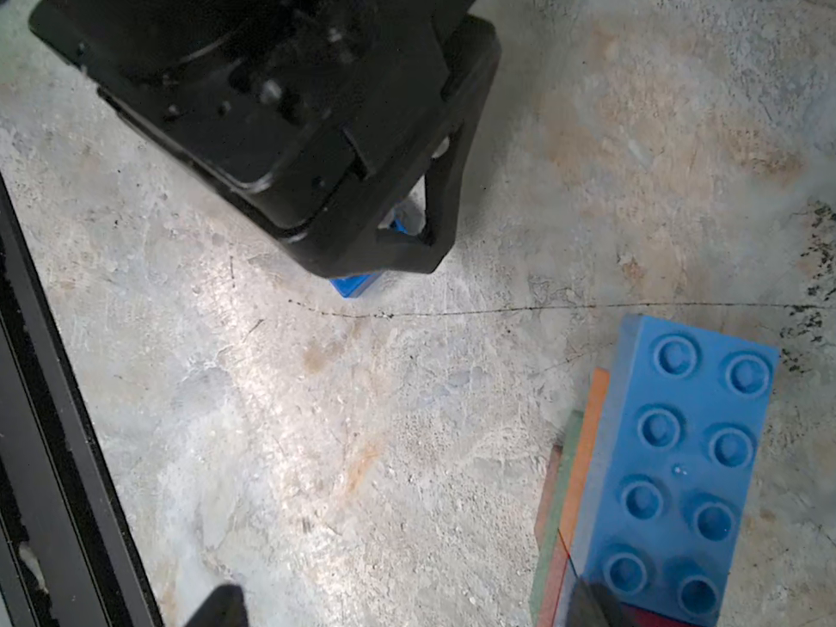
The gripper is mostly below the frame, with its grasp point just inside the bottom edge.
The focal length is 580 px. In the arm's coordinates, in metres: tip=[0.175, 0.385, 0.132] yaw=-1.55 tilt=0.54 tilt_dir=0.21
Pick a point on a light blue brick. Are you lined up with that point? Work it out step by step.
Light blue brick: at (664, 501)
Spot straight below the gripper: (429, 454)
Error right in the image ≈ 0.057 m
Error up in the image ≈ 0.008 m (measured in the arm's xy plane; from this camera angle, the point appears below the landing spot)
Image right, in the arm's axes = (cos(yaw), sin(yaw)) = (cos(-1.55), sin(-1.55)) = (0.021, -1.000)
Image up, in the arm's axes = (-sin(yaw), cos(yaw)) = (1.000, 0.021)
Move = error right · image right + error up · image up = 0.057 · (0.021, -1.000) + 0.008 · (1.000, 0.021) = (0.009, -0.057) m
New position = tip + move = (0.175, 0.385) + (0.009, -0.057) = (0.184, 0.328) m
Distance to move = √(0.009² + (-0.057)²) = 0.058 m
Lined up (within 0.02 m)? 0.058 ≥ 0.02, so no
